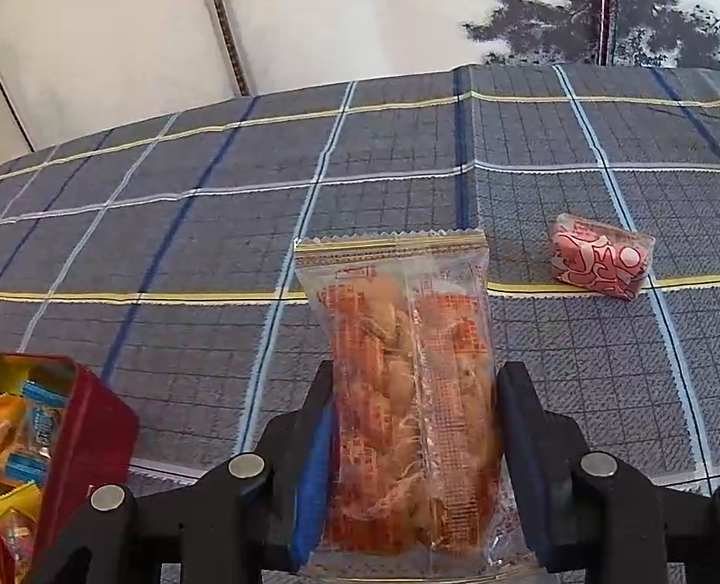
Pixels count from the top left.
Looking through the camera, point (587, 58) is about 0.513 metres away.
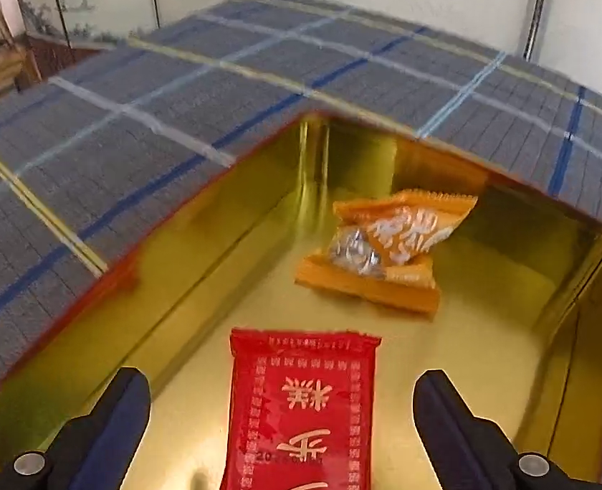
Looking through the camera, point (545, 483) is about 0.063 metres away.
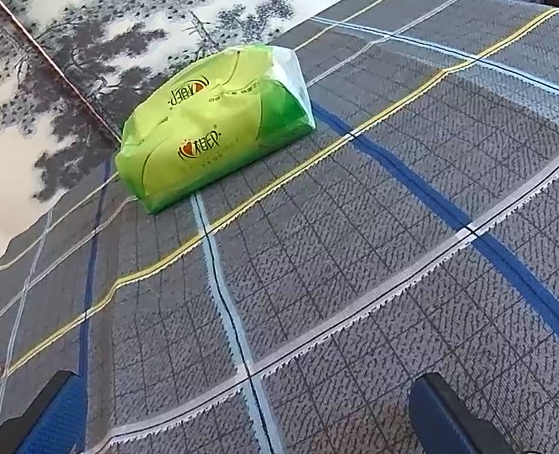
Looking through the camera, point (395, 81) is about 0.259 metres away.
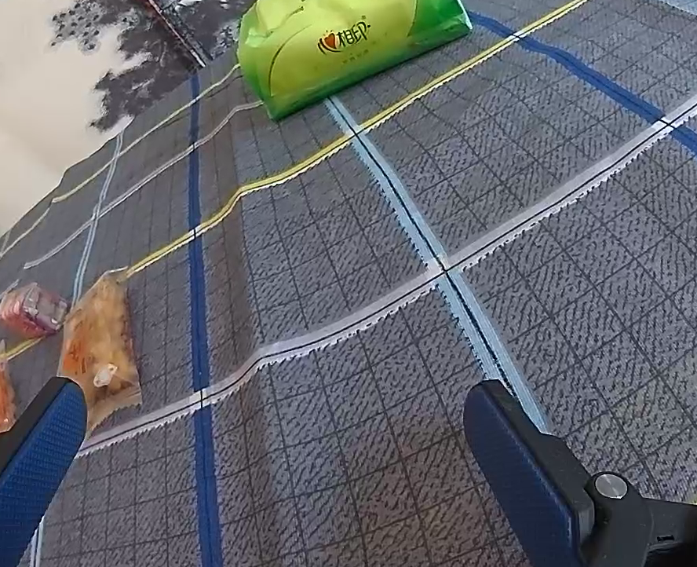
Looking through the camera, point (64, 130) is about 0.585 metres away.
